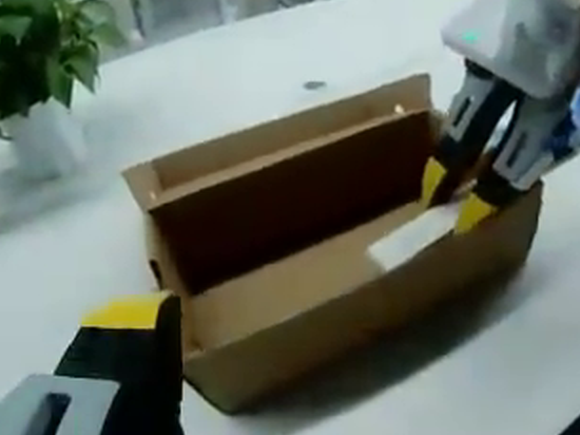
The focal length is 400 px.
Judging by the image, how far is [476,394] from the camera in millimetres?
250

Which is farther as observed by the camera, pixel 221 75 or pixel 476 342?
pixel 221 75

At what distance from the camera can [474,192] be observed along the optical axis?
0.259 m

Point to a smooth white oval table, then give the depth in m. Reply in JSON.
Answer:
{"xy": [348, 38], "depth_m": 0.800}

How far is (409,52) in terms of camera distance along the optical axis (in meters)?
0.696

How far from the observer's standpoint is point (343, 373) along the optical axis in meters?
0.293

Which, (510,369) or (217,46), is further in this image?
(217,46)

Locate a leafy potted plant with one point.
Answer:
(14,67)

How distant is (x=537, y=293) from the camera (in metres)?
0.290

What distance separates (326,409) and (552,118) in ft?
0.837

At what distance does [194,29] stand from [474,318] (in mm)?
1961

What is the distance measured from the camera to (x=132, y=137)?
64.8cm

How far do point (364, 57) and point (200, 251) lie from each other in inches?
20.67

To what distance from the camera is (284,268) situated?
0.378 metres

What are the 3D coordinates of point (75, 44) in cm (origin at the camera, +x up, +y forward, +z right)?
(24.0, 54.1, -36.4)

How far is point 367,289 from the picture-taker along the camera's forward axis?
0.794ft

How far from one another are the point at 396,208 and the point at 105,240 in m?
0.347

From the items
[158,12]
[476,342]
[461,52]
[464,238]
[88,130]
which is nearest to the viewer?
[461,52]

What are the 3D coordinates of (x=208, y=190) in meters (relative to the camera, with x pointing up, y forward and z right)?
(0.020, 0.344, -0.071)
